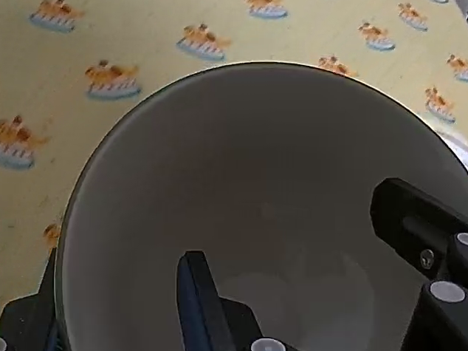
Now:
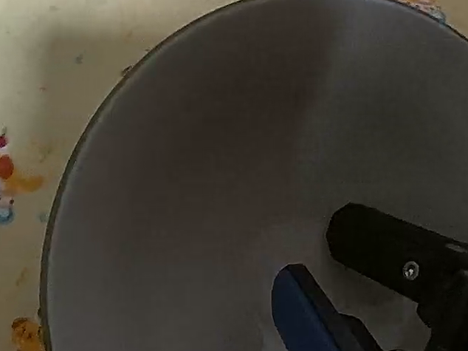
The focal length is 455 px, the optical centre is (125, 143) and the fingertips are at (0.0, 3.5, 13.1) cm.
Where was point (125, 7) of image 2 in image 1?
[38, 179]
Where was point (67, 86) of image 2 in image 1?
[7, 249]
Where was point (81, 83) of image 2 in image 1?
[17, 246]
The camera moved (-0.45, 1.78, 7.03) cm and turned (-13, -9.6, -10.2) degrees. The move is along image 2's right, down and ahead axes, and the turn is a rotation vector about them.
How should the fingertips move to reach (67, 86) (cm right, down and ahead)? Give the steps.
In image 1: (7, 249)
Lens distortion: too large to triangulate
Estimated depth ≈ 19.6 cm
Right of the camera = (x - centre x) · depth / focal length = (67 - 125) · 19.6 / 455 = -2.5 cm
Down from the camera = (y - centre y) · depth / focal length = (86 - 143) · 19.6 / 455 = -2.5 cm
From the fingertips = (right, down, depth) - fingertips = (-2.5, -2.5, 19.6) - (0.0, 3.5, 13.1) = (-2.5, -6.0, 6.5) cm
Would the fingertips close on that exact spot? no
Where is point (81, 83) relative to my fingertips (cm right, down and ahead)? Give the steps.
In image 1: (17, 246)
Lens distortion: too large to triangulate
Estimated depth ≈ 19.7 cm
Right of the camera = (x - centre x) · depth / focal length = (81 - 125) · 19.7 / 455 = -1.9 cm
Down from the camera = (y - centre y) · depth / focal length = (83 - 143) · 19.7 / 455 = -2.6 cm
From the fingertips = (right, down, depth) - fingertips = (-1.9, -2.6, 19.7) - (0.0, 3.5, 13.1) = (-1.9, -6.1, 6.6) cm
Would the fingertips close on that exact spot? no
